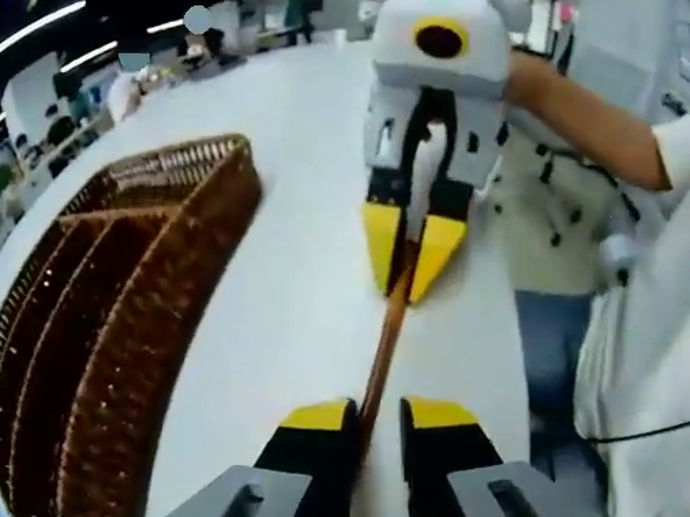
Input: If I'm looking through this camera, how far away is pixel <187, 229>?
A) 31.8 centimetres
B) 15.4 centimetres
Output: B
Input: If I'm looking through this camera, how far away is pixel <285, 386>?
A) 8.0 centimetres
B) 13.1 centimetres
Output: B
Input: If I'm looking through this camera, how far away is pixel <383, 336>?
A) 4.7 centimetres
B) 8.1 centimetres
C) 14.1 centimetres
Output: C
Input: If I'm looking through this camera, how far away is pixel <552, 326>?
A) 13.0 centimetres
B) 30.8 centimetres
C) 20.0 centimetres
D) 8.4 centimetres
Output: B
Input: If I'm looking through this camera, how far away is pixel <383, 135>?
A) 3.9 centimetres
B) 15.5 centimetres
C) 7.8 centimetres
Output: B
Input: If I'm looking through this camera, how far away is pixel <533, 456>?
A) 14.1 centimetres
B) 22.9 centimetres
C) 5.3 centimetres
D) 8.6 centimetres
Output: B
